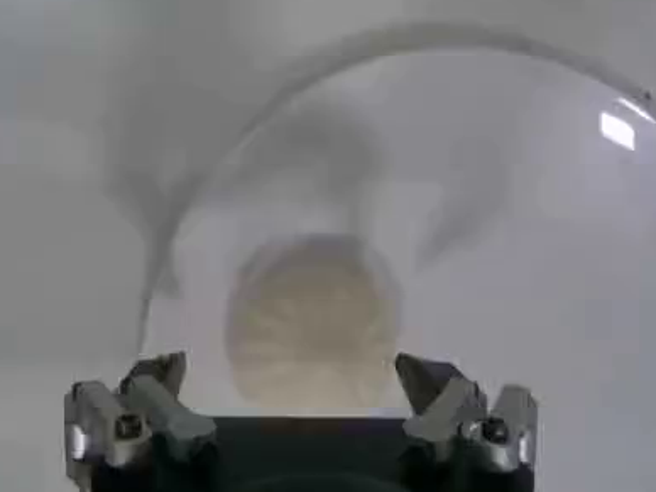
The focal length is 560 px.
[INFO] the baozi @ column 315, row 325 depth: 11 inches
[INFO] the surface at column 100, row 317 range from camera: 11 inches
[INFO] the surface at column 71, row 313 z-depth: 11 inches
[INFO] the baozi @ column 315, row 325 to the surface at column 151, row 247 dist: 4 inches
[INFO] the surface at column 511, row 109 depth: 12 inches
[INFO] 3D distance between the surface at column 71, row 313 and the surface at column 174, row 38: 6 inches
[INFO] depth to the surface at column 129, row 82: 11 inches
